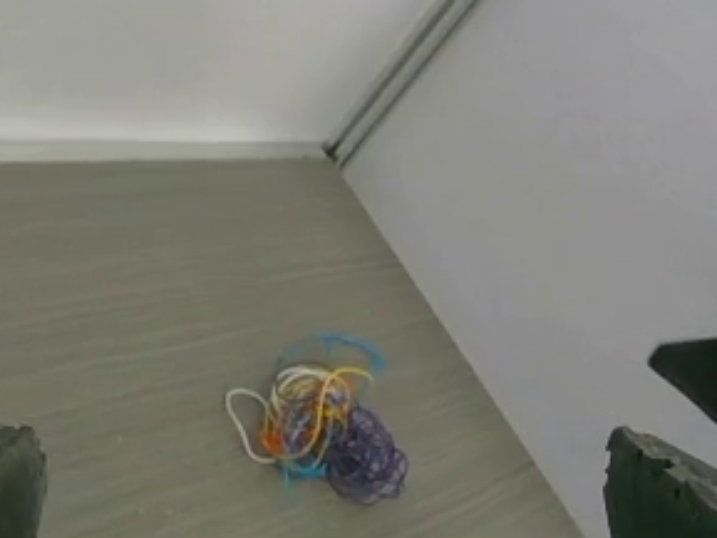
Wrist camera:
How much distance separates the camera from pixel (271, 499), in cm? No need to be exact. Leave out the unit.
74

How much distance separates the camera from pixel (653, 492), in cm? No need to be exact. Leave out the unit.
13

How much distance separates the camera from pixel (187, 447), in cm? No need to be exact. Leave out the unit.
72

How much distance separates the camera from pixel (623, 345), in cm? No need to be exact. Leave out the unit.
94

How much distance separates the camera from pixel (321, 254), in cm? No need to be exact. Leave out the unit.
98

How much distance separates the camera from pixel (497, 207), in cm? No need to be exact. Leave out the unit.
102

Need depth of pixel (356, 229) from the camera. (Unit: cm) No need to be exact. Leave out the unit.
104

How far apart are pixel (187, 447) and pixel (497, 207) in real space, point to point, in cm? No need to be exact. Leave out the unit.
45

